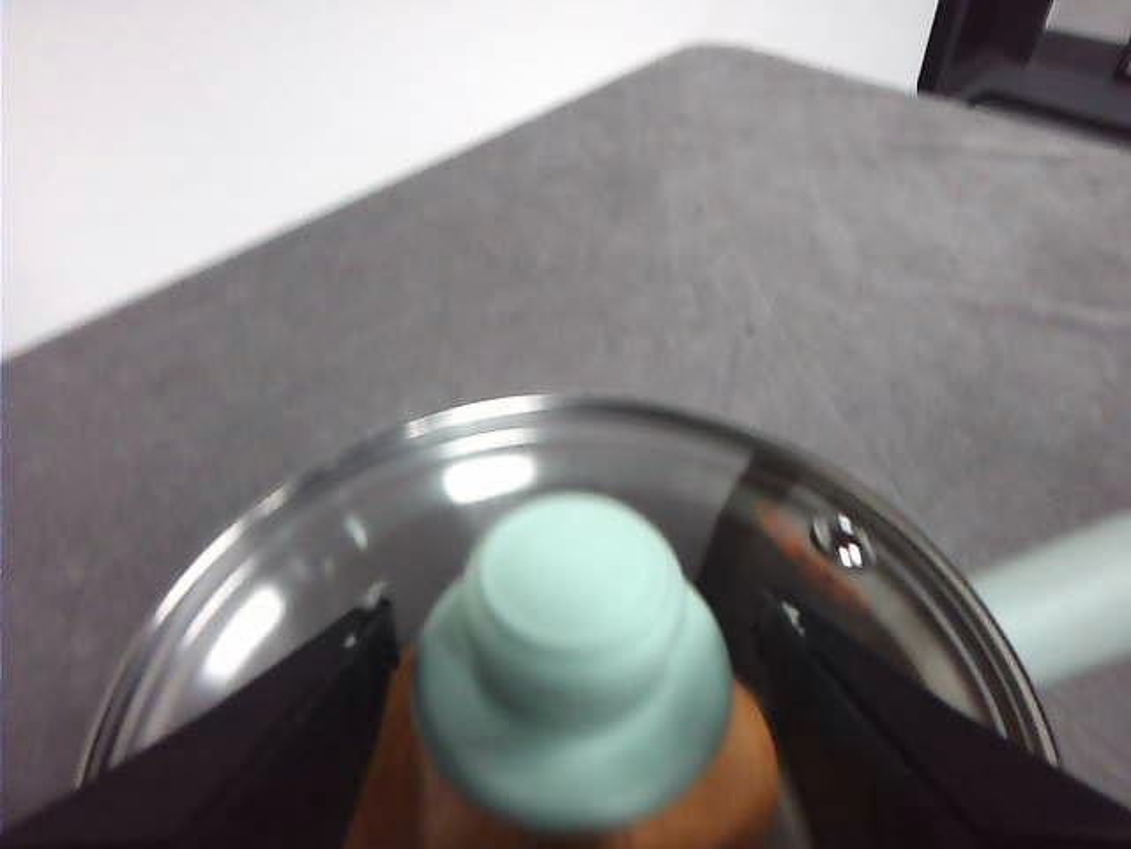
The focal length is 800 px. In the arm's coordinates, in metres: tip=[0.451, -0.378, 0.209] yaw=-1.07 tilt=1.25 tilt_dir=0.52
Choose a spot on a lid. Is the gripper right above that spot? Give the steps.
Lid: pixel (755, 517)
Going straight down, the gripper lands at: (585, 618)
Gap right in the image ~ 0.039 m
Gap up in the image ~ 0.056 m
Image right, in the arm's axes = (cos(yaw), sin(yaw)) = (cos(-1.07), sin(-1.07)) = (0.480, -0.877)
Image up, in the arm's axes = (-sin(yaw), cos(yaw)) = (0.877, 0.480)
Move = gap right * image right + gap up * image up = 0.039 * (0.480, -0.877) + 0.056 * (0.877, 0.480) = (0.068, -0.007) m
Goal = tip + move = (0.451, -0.378) + (0.068, -0.007) = (0.519, -0.385) m
Length of the move = sqrt(0.068**2 + (-0.007)**2) = 0.068 m
Lined up (within 0.02 m)? 0.068 >= 0.02, so no
